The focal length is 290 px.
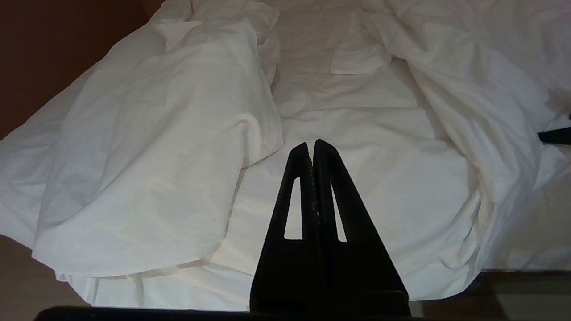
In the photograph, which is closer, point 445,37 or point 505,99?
point 505,99

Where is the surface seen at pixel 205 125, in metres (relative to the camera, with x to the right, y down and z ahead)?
(-0.097, -0.047, 0.346)

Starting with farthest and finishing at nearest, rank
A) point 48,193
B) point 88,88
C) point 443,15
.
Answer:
1. point 443,15
2. point 88,88
3. point 48,193

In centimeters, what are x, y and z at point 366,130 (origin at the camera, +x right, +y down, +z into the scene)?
(11.6, -5.0, 42.6)

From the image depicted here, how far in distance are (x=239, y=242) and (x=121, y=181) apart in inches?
6.40

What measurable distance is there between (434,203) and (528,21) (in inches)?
17.84

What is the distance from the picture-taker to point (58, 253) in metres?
0.358

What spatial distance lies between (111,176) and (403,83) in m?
0.464

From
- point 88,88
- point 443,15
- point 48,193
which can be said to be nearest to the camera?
point 48,193

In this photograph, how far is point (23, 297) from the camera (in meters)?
1.004

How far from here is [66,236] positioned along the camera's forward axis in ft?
1.153

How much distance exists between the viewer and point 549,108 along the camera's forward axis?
390 mm

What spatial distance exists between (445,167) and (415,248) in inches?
4.18

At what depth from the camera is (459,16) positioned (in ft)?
1.869

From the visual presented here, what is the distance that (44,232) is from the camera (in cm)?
36.6

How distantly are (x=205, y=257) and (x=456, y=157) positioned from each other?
34.0 centimetres

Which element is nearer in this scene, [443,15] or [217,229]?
[217,229]

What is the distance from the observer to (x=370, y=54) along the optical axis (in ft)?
1.881

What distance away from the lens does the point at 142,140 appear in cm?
36.0

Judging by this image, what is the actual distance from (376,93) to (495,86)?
16.5 centimetres

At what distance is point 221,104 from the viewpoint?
0.345 metres

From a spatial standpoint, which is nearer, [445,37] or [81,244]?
[81,244]

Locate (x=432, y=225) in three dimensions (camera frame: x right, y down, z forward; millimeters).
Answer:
(177, 73, 351)
